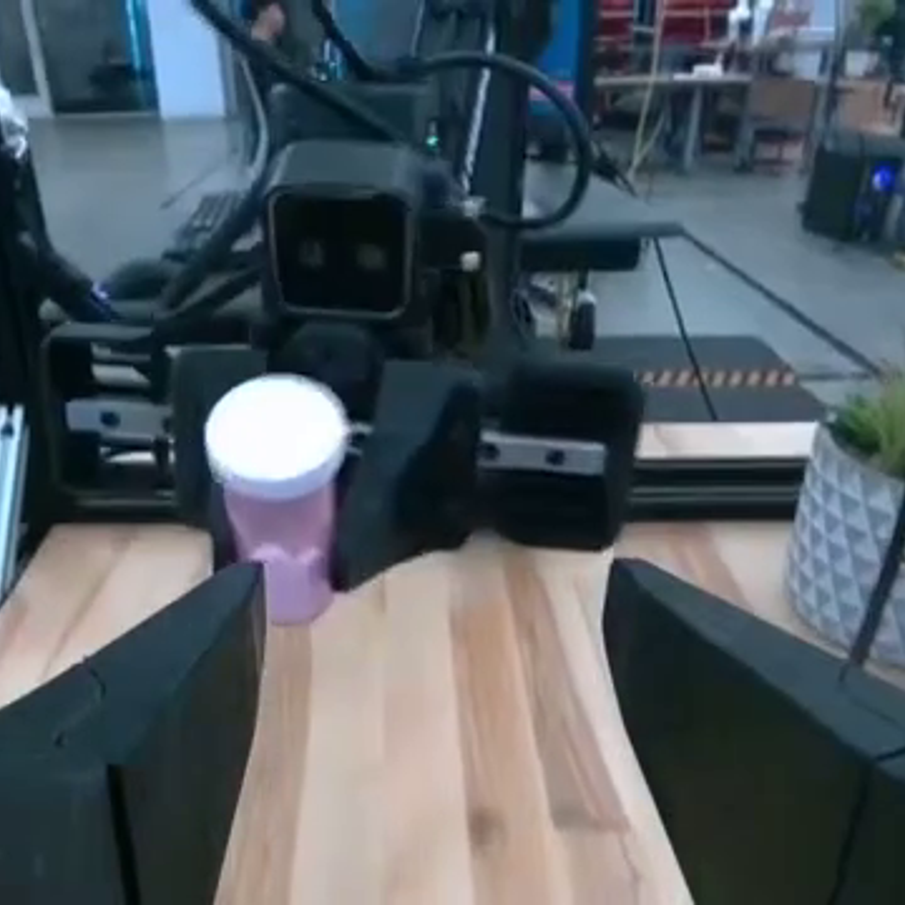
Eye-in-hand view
The straight-line distance between the gripper tips and the pink bottle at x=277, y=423 is 6.7 cm.
